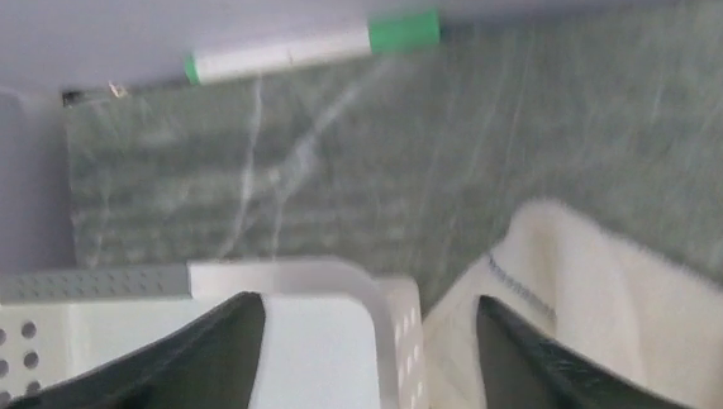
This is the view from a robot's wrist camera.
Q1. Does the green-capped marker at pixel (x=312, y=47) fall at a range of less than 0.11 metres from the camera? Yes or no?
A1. No

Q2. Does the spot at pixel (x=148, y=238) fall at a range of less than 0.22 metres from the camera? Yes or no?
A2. No

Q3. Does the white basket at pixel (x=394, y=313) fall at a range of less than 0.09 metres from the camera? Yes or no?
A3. No

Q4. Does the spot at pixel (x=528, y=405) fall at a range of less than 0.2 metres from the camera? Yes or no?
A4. Yes

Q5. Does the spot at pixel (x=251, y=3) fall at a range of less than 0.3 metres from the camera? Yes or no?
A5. Yes

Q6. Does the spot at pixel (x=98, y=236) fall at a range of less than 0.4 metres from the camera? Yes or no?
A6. Yes

